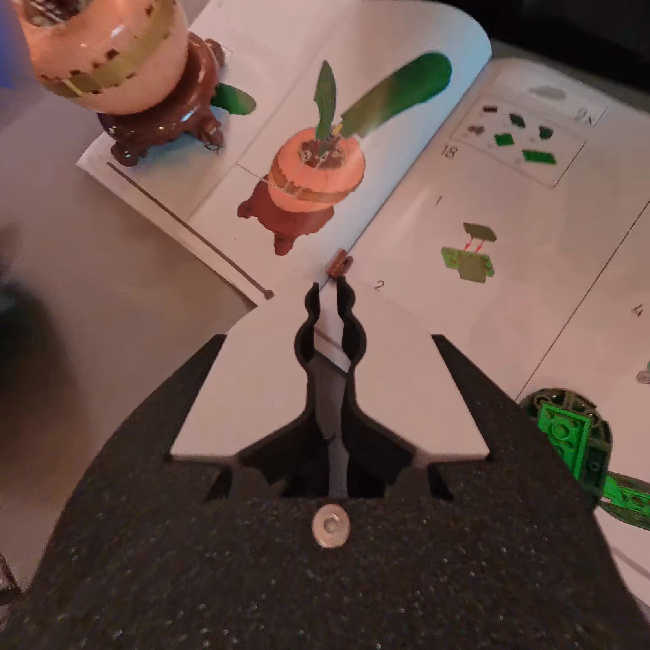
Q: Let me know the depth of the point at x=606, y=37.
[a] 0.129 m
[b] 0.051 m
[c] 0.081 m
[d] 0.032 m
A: a
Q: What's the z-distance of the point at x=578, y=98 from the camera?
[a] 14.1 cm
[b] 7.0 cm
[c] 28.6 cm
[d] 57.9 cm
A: a
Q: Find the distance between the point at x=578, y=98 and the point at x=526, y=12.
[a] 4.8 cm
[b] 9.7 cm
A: a
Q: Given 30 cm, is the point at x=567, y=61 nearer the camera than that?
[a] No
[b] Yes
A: b
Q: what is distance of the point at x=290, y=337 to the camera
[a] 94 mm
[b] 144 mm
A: a
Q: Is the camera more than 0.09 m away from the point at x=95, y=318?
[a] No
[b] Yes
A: b
